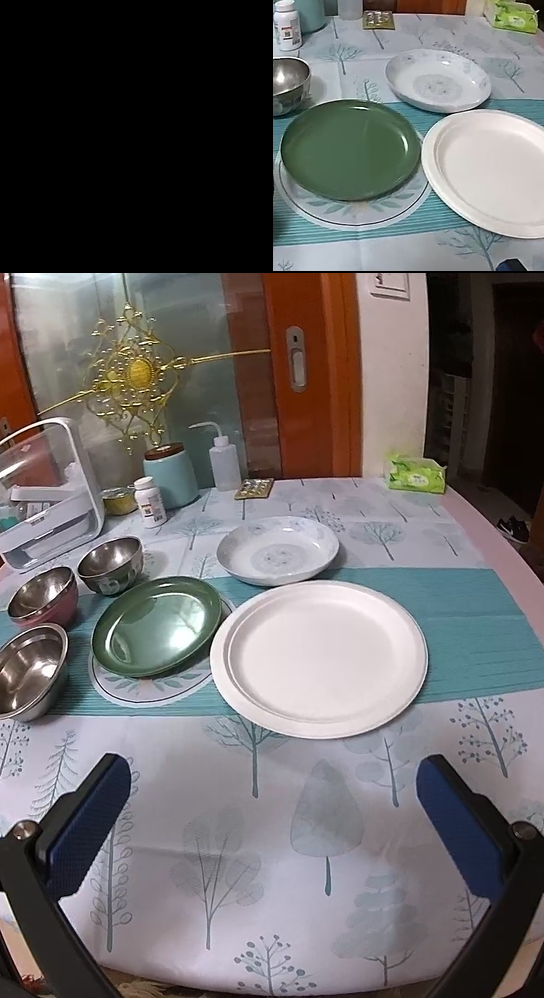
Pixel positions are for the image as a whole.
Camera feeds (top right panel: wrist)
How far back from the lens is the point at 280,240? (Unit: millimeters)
303 mm
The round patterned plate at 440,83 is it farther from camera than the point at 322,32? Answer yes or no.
No
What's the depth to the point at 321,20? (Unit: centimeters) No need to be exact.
68 cm
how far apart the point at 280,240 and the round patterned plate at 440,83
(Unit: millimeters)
367 mm
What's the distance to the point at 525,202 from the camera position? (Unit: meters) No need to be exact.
0.38 m
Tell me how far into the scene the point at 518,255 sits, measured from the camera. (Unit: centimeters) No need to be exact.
32 cm
